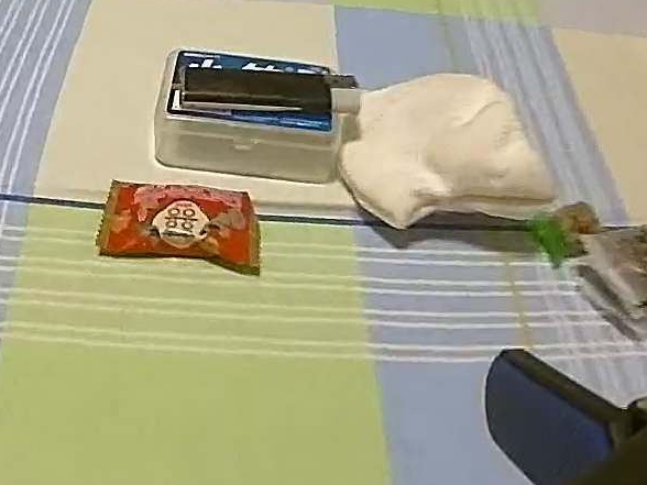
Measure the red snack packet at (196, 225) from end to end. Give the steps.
Physical size ≈ 6.7 cm
Endpoints: (104, 215), (258, 232)
Size in the image = √((258 - 104)² + (232 - 215)²) = 155 px
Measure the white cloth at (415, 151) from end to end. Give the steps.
Physical size ≈ 8.7 cm
Endpoints: (338, 158), (529, 142)
Size in the image = √((529 - 338)² + (158 - 142)²) = 192 px
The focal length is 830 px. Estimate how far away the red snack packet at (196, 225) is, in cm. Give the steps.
Distance from the camera = focal length × physical size / size in the image = 830 × 6.7 / 155 = 35.9 cm
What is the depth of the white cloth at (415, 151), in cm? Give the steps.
Distance from the camera = focal length × physical size / size in the image = 830 × 8.7 / 192 = 37.6 cm
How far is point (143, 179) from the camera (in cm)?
37.2
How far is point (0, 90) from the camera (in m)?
0.41
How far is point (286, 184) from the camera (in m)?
0.38
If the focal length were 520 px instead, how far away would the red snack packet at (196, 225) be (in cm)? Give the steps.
Distance from the camera = focal length × physical size / size in the image = 520 × 6.7 / 155 = 22.5 cm
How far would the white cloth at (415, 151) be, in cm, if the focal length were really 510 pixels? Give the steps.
Distance from the camera = focal length × physical size / size in the image = 510 × 8.7 / 192 = 23.1 cm
